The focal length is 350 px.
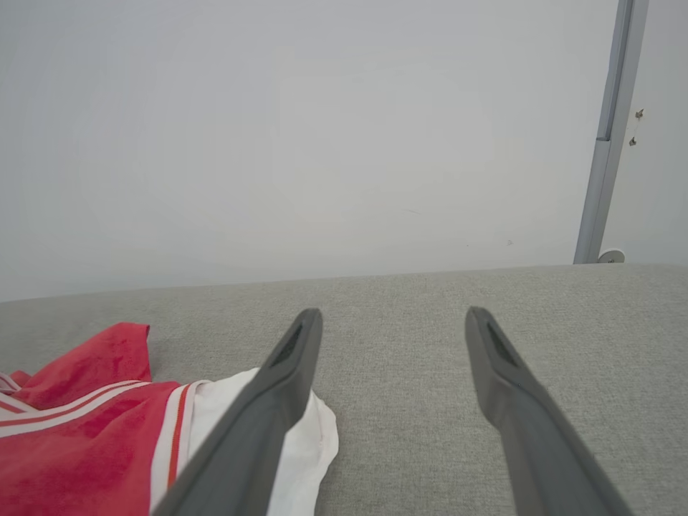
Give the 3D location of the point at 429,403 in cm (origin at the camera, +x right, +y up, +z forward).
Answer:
(5.9, -10.1, 24.3)

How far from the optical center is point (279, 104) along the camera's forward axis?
0.49 meters

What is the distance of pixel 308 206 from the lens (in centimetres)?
55.6

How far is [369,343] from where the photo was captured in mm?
306

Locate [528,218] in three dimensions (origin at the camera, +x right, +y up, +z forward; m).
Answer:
(0.280, 0.059, 0.515)

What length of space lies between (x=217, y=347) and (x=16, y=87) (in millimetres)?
494

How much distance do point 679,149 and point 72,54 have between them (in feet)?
2.85

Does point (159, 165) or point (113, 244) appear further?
point (113, 244)

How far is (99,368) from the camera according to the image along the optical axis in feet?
0.97

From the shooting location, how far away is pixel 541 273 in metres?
0.37

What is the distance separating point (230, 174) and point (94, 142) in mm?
195

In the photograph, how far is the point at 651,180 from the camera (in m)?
0.51

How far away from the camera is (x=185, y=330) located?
0.38 m

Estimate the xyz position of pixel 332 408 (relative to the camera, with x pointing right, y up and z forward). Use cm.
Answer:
(-0.8, -10.6, 25.5)

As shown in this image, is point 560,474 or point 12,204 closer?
point 560,474

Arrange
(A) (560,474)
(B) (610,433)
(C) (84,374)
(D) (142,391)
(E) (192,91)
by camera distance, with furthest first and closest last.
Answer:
(E) (192,91) > (C) (84,374) > (D) (142,391) > (B) (610,433) > (A) (560,474)

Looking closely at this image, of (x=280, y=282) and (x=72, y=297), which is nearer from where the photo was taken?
(x=280, y=282)

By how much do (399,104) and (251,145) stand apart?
0.703ft

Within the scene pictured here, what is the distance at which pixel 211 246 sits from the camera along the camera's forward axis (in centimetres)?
61.1

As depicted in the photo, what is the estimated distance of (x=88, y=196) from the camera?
0.59 meters

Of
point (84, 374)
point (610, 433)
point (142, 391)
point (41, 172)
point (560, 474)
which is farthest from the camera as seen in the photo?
point (41, 172)

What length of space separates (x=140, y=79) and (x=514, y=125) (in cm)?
50.1

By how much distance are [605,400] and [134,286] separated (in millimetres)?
706
